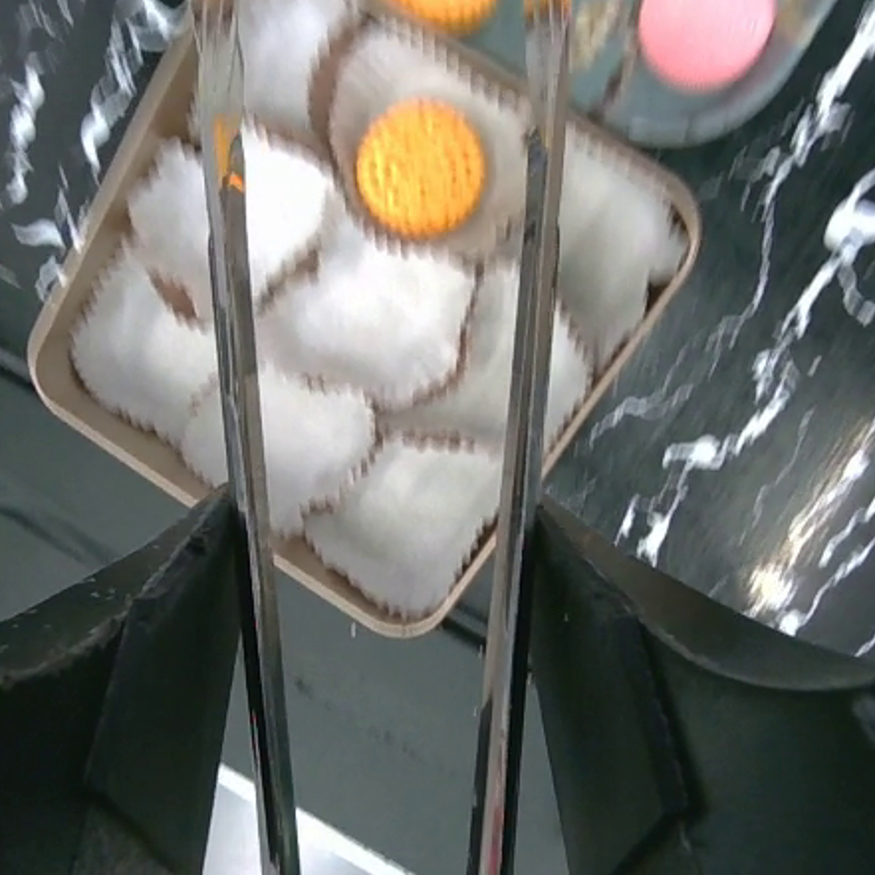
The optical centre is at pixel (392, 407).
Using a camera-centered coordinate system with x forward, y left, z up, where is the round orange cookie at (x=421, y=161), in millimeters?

289, -11, 91

